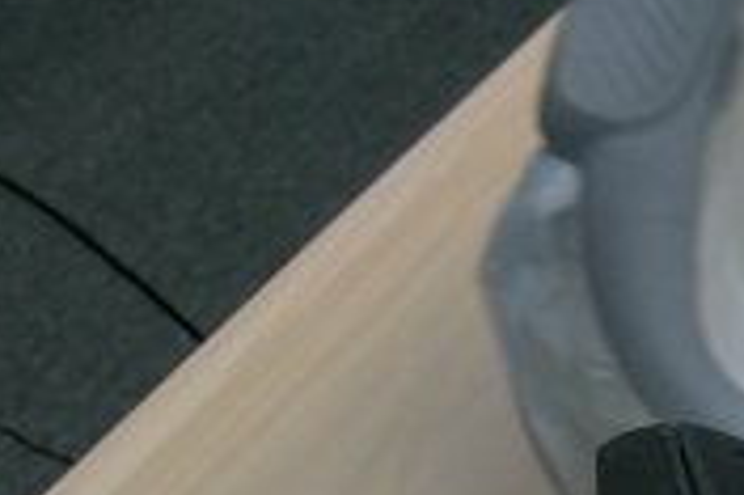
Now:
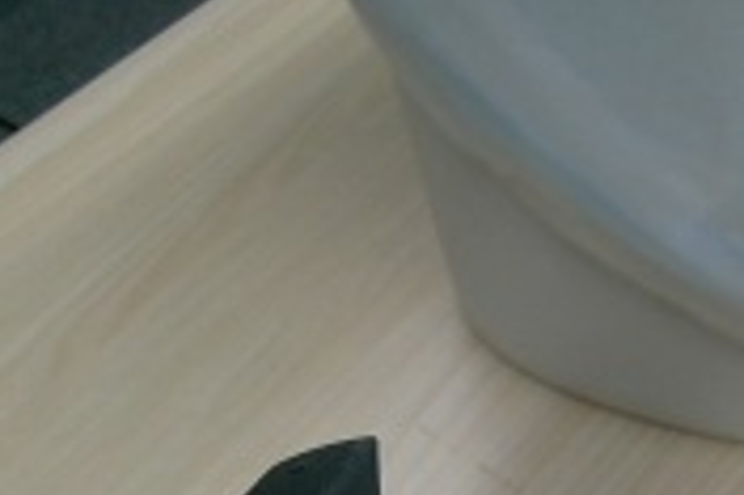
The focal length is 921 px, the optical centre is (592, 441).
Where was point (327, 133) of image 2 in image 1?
[438, 421]
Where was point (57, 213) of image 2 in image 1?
out of view
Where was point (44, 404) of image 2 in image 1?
out of view
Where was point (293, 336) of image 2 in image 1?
out of view
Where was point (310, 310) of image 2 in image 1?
out of view
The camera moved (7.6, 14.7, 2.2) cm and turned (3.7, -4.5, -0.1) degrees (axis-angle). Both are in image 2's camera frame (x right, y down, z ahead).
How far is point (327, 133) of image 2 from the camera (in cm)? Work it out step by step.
Same point in image 1: (438, 421)
Lens distortion: small
Corrected for the turn = (438, 421) rotated by (-3.7, 4.5, 0.1) degrees = (511, 480)
Shift in y = 480 - 133 = 347 px
Pixels from centre = 480 - 441 = 39 px
Depth = (focal length * move down - pixels from centre * move ahead) / shift = (921 * 14.7 - 39 * 2.2) / 347 = (13538.7 - 85.8) / 347 = 13452.9 / 347 = 38.8 cm
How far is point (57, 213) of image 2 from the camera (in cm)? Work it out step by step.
Same point in image 1: out of view, so can't triangulate
Estimated depth: about 36.8 cm
